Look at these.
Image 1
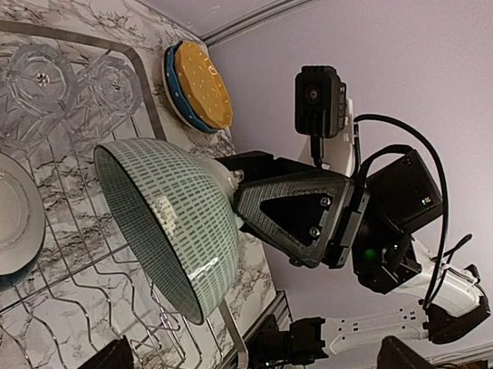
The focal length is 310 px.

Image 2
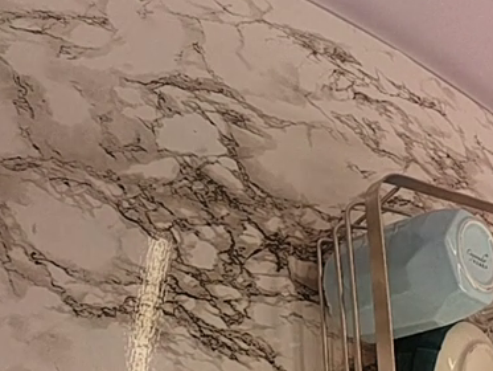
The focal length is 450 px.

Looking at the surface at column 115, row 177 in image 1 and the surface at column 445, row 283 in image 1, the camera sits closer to the surface at column 115, row 177 in image 1.
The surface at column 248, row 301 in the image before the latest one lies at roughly 23.7in from the camera.
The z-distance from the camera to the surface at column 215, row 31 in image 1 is 30.6in.
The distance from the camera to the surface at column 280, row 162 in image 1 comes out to 9.4in.
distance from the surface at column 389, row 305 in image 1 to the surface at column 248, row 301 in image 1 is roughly 14.5in
